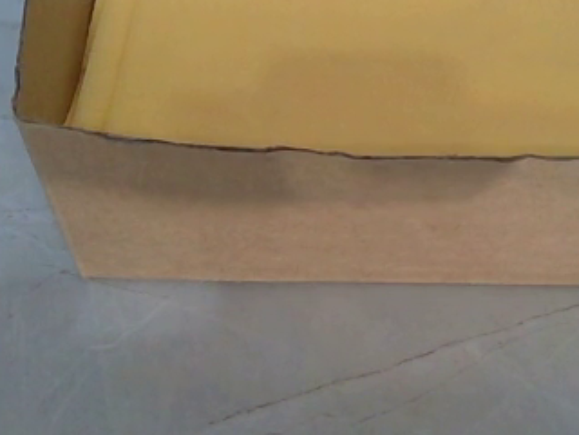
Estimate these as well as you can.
### At what distance from the camera does the spot at (252, 310) appear? A rough figure will do. Tell me briefly.
The spot at (252, 310) sits about 16 centimeters away.

### Looking at this photo, what's the depth of the spot at (56, 15)? A rough figure will do. Tell me briefly.
The depth is 14 centimeters.

### distance the spot at (228, 223) and the spot at (556, 298)
A rough figure will do. Tell me briefly.
Somewhere around 8 centimeters.

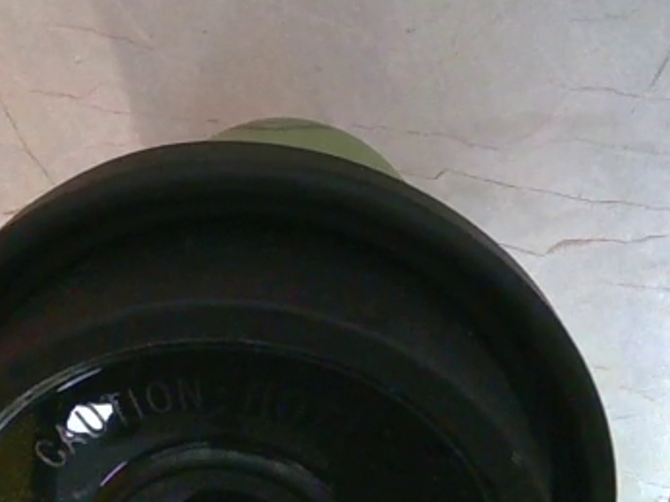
### At what distance from the camera does the spot at (437, 155) appear? A rough figure will do. Tell me briefly.
The spot at (437, 155) sits about 19 centimeters away.

### Looking at this photo, what's the depth of the spot at (302, 199)? A rough figure will do. Tell me briefly.
The depth is 8 centimeters.

### distance the spot at (327, 290) and the spot at (302, 199)
A rough figure will do. Tell me briefly.
Somewhere around 1 centimeter.

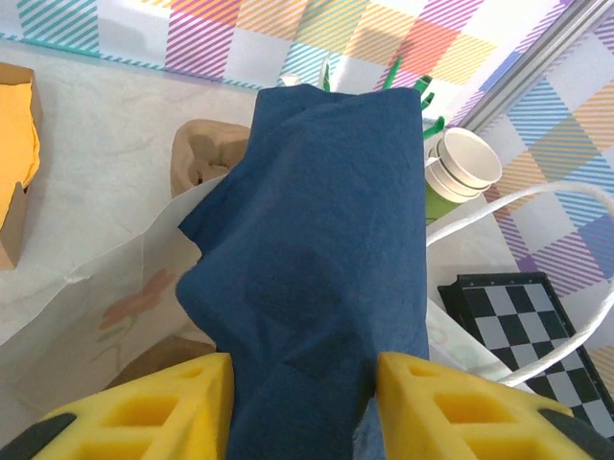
### At what distance from the camera does the spot at (401, 298) appear? A rough figure will do. Tell me briefly.
The spot at (401, 298) sits about 11 centimeters away.

### Looking at this photo, what's the depth of the spot at (490, 180)? A rough figure will do. Tell me briefly.
The depth is 45 centimeters.

### distance the spot at (181, 186) and the spot at (492, 14)
A rough figure will do. Tell me briefly.
Somewhere around 56 centimeters.

